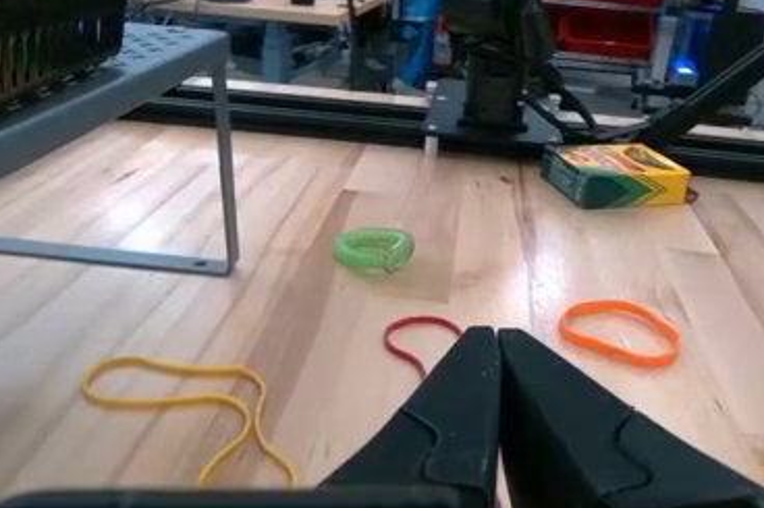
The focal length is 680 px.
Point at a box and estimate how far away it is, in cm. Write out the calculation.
Position in the image: (609, 177)
Endpoints: (547, 178), (688, 173)
Size in the image = √((688 − 547)² + (178 − 173)²) = 141 px
Physical size ≈ 11.1 cm
Distance = focal length × physical size / size in the image = 680 × 11.1 / 141 = 53.5 cm
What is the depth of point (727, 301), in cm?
41.0
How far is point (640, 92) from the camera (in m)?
3.564
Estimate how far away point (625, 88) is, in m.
3.665
